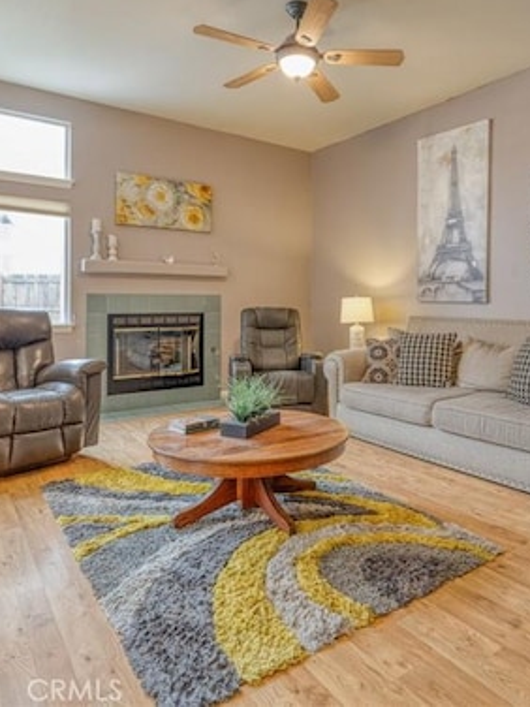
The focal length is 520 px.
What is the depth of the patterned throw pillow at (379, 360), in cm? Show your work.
Endpoints: (381, 338), (380, 383)
True size ≈ 36.5 cm
Size in pixels = sqrt((381 - 380)^2 + (383 - 338)^2) = 45 px
Depth = focal length * true size / size in pixels = 520 * 36.5 / 45 = 421.8 cm
